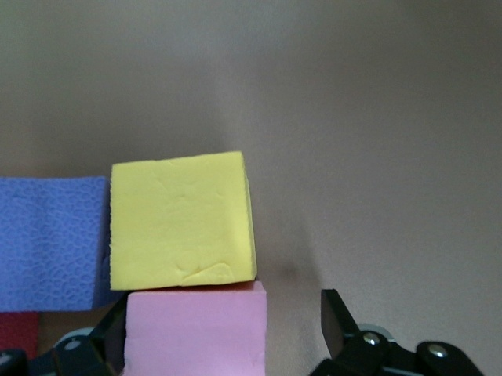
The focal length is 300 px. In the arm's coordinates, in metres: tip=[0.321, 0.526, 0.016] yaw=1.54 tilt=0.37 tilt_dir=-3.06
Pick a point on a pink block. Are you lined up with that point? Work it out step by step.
Pink block: pixel (195, 329)
Spot straight below the gripper: (232, 299)
Error right in the image ≈ -0.012 m
Error up in the image ≈ -0.008 m
Image right, in the arm's axes = (cos(yaw), sin(yaw)) = (cos(1.54), sin(1.54)) = (0.031, 1.000)
Image up, in the arm's axes = (-sin(yaw), cos(yaw)) = (-1.000, 0.031)
Move = error right × image right + error up × image up = -0.012 × (0.031, 1.000) + (-0.008) × (-1.000, 0.031) = (0.008, -0.012) m
Target = tip + move = (0.321, 0.526) + (0.008, -0.012) = (0.329, 0.514) m
Distance to move = √(0.008² + (-0.012)²) = 0.014 m
Lined up (within 0.02 m)? 0.014 < 0.02, so yes
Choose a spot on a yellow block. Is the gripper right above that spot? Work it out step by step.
Yellow block: pixel (181, 218)
Spot straight below the gripper: (232, 299)
Error right in the image ≈ -0.019 m
Error up in the image ≈ 0.038 m
Image right, in the arm's axes = (cos(yaw), sin(yaw)) = (cos(1.54), sin(1.54)) = (0.031, 1.000)
Image up, in the arm's axes = (-sin(yaw), cos(yaw)) = (-1.000, 0.031)
Move = error right × image right + error up × image up = -0.019 × (0.031, 1.000) + 0.038 × (-1.000, 0.031) = (-0.039, -0.018) m
Target = tip + move = (0.321, 0.526) + (-0.039, -0.018) = (0.282, 0.508) m
Distance to move = √((-0.039)² + (-0.018)²) = 0.043 m
Lined up (within 0.02 m)? 0.043 ≥ 0.02, so no
